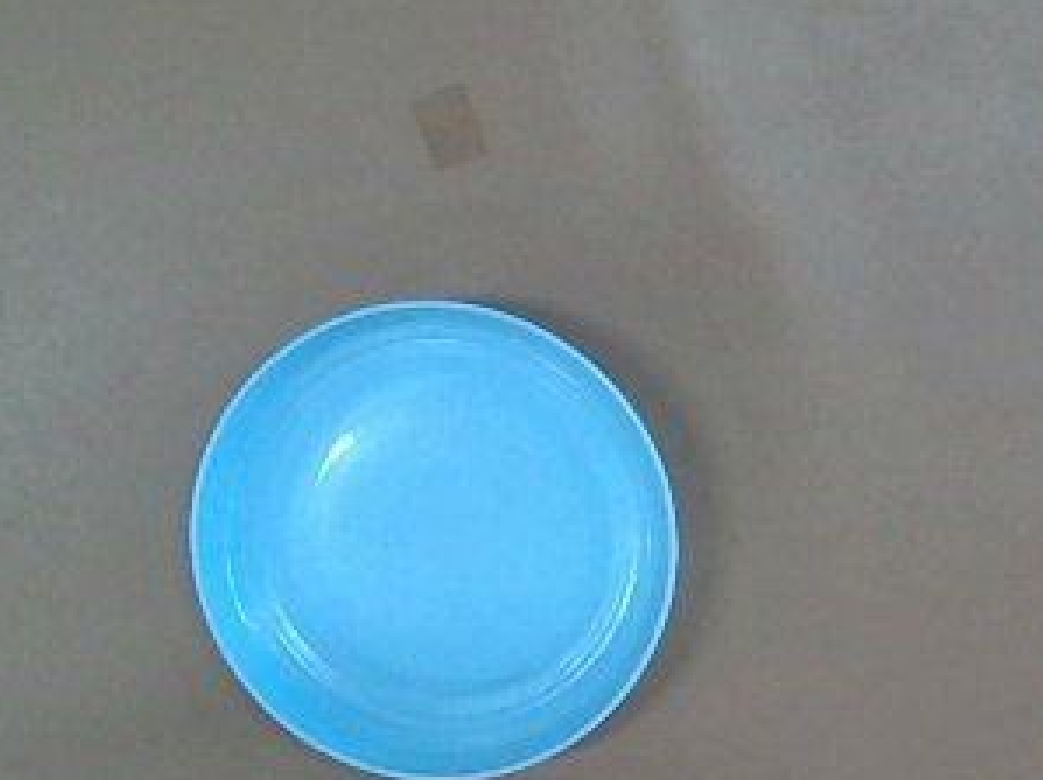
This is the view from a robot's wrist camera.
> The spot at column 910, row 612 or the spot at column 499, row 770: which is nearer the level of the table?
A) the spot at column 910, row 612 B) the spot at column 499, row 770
A
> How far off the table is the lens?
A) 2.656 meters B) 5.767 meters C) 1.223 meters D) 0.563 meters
D
